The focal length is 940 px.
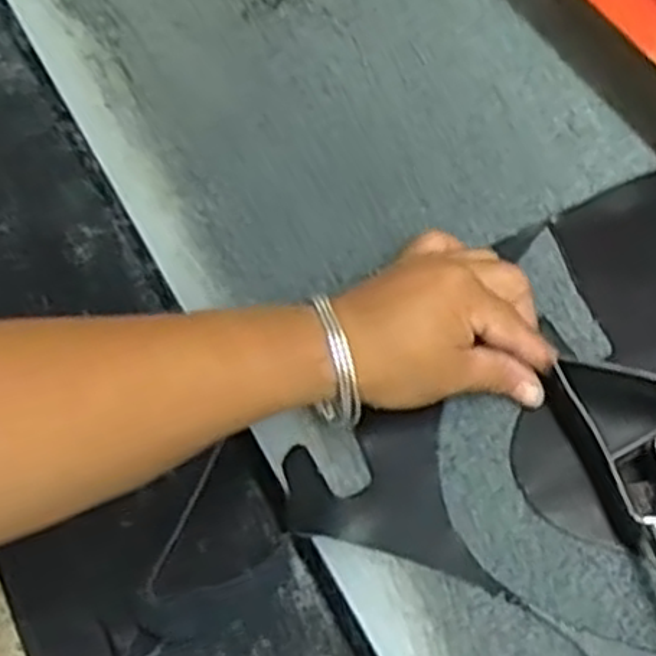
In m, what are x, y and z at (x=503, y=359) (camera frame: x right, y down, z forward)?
(0.088, 0.016, 0.460)

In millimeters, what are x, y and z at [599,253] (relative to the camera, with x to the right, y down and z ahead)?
(156, -43, 524)

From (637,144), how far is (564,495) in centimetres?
22.8

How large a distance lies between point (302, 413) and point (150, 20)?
12.20 inches

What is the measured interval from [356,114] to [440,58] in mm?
67

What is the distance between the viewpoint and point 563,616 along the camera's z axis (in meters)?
0.42

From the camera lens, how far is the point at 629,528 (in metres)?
0.44

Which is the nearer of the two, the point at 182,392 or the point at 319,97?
the point at 182,392

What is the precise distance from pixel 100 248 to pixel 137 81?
11.2cm

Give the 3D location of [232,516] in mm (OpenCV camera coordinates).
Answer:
(-47, 99, 508)

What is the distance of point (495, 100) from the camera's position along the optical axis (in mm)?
581

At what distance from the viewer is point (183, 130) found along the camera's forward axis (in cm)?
60.5

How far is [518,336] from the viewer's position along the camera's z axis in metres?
0.46

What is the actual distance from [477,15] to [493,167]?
5.06 inches

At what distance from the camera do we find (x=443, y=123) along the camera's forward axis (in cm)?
57.4

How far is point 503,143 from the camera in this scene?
56.5 centimetres

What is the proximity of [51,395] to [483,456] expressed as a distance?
20.5 centimetres

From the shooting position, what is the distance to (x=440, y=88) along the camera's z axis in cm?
58.7

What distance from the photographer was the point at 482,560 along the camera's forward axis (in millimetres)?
446
